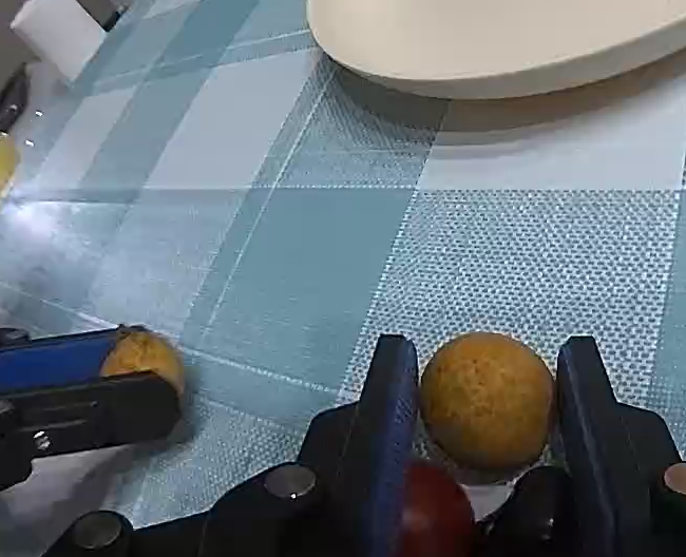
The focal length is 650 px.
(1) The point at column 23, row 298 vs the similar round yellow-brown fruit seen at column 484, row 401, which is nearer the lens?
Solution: similar round yellow-brown fruit seen at column 484, row 401
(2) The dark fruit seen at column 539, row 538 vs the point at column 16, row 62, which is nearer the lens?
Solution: dark fruit seen at column 539, row 538
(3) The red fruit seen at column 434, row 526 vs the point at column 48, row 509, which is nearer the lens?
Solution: red fruit seen at column 434, row 526
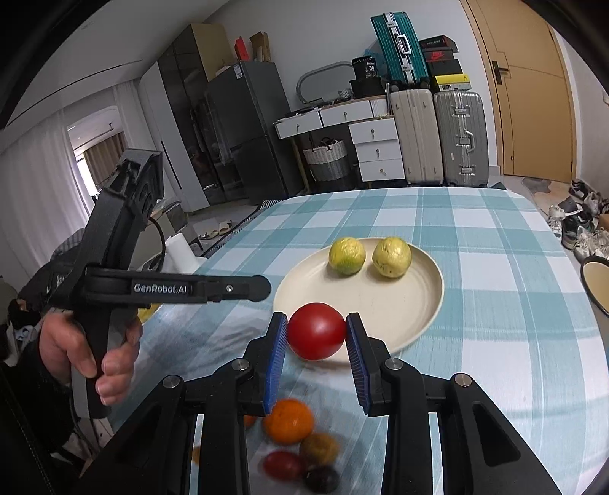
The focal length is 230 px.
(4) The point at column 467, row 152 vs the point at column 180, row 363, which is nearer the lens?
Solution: point at column 180, row 363
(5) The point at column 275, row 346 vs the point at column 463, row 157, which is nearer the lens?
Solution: point at column 275, row 346
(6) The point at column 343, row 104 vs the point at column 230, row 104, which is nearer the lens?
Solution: point at column 343, row 104
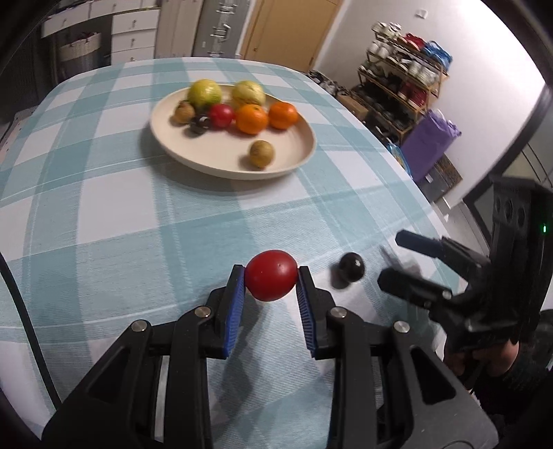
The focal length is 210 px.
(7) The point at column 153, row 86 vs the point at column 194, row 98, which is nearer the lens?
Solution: point at column 194, row 98
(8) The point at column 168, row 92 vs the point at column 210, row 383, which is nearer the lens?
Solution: point at column 210, row 383
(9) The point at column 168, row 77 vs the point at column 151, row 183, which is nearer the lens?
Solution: point at column 151, row 183
